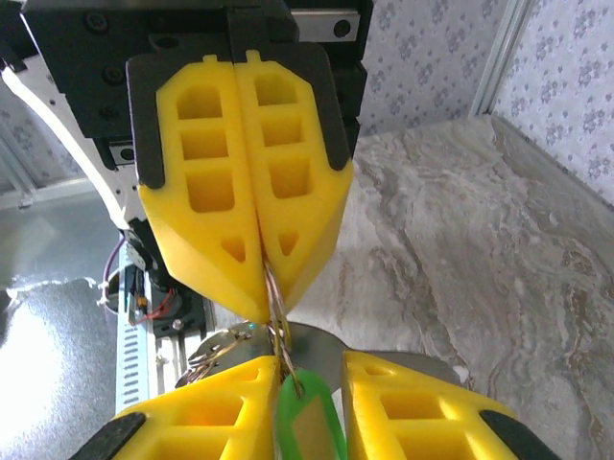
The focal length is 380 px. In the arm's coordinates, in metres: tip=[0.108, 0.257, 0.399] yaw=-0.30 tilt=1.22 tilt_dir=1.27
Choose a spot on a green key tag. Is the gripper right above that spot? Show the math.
Green key tag: at (310, 433)
Where the gripper would land: (312, 372)
Offset right in the picture ≈ -0.001 m
Offset up in the picture ≈ -0.014 m
Picture right, in the arm's axes = (cos(yaw), sin(yaw)) = (cos(-0.30), sin(-0.30)) = (0.955, -0.296)
Picture up, in the arm's axes = (-sin(yaw), cos(yaw)) = (0.296, 0.955)
Move = offset right × picture right + offset up × picture up = -0.001 × (0.955, -0.296) + (-0.014) × (0.296, 0.955) = (-0.005, -0.013) m
Goal = tip + move = (0.108, 0.257) + (-0.005, -0.013) = (0.103, 0.244) m
Length of the move = √((-0.005)² + (-0.013)²) = 0.014 m
Lined up (within 0.02 m)? 0.014 < 0.02, so yes
